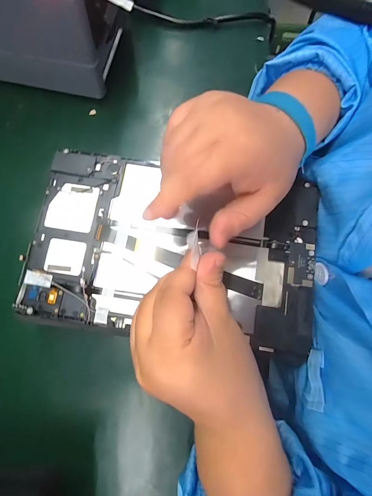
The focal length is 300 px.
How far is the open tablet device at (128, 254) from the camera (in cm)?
25.0
